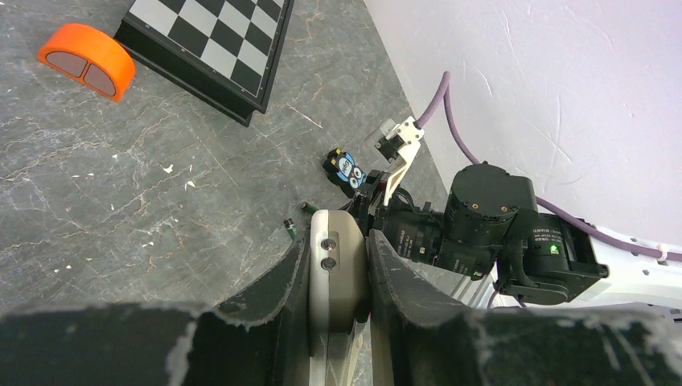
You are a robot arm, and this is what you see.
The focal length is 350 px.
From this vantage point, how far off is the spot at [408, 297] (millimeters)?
79 mm
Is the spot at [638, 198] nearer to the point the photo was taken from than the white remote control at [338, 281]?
No
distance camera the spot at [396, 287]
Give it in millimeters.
86 mm
